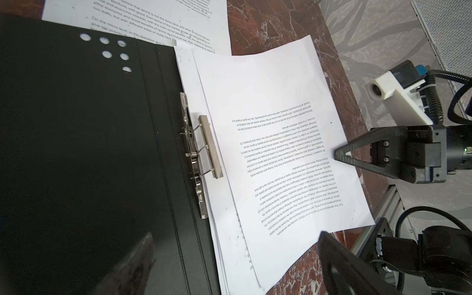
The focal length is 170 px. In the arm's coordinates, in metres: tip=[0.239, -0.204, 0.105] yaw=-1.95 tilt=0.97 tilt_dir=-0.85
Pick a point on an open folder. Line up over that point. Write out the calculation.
Open folder: pixel (76, 128)
Going straight down, the gripper lands at: (182, 230)
Gap right in the picture ≈ -0.100 m
Gap up in the picture ≈ 0.080 m
Picture right, in the arm's axes = (cos(yaw), sin(yaw)) = (cos(-1.95), sin(-1.95)) = (-0.370, -0.929)
Picture up, in the arm's axes = (-sin(yaw), cos(yaw)) = (0.929, -0.370)
Move = gap right * picture right + gap up * picture up = -0.100 * (-0.370, -0.929) + 0.080 * (0.929, -0.370) = (0.111, 0.063) m
Target = tip + move = (0.239, -0.204) + (0.111, 0.063) = (0.350, -0.141) m
Distance to move = sqrt(0.111^2 + 0.063^2) = 0.128 m
Lined up to begin with (within 0.02 m)? 0.128 >= 0.02, so no
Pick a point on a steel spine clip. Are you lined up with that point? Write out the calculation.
Steel spine clip: pixel (206, 148)
Going straight down, the gripper lands at: (182, 230)
Gap right in the picture ≈ 0.013 m
Gap up in the picture ≈ 0.078 m
Picture right, in the arm's axes = (cos(yaw), sin(yaw)) = (cos(-1.95), sin(-1.95)) = (-0.370, -0.929)
Picture up, in the arm's axes = (-sin(yaw), cos(yaw)) = (0.929, -0.370)
Move = gap right * picture right + gap up * picture up = 0.013 * (-0.370, -0.929) + 0.078 * (0.929, -0.370) = (0.068, -0.041) m
Target = tip + move = (0.239, -0.204) + (0.068, -0.041) = (0.307, -0.245) m
Distance to move = sqrt(0.068^2 + (-0.041)^2) = 0.079 m
Lined up (within 0.02 m)? 0.079 >= 0.02, so no
